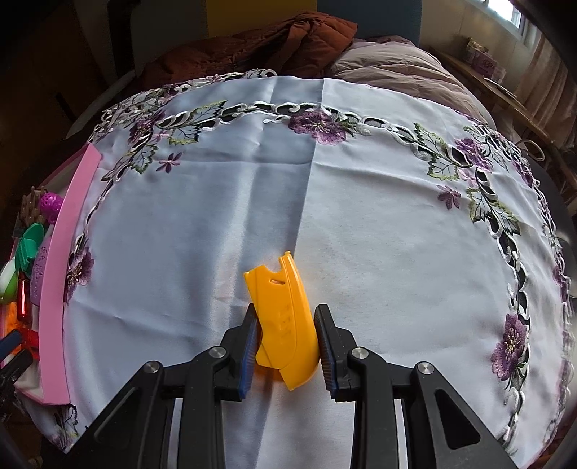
How far does the camera sit from the point at (330, 250)?
Answer:
about 142 millimetres
From the camera's point of view, is the point at (314, 220) or the point at (399, 356) farther away?
Answer:
the point at (314, 220)
From the camera, how far is the point at (461, 248)?
Answer:
about 140 millimetres
Checking: how far is the point at (146, 310) from the point at (129, 194)?
Answer:
about 114 millimetres
How far does the camera sit from the point at (146, 310)?
Answer:
about 124 millimetres
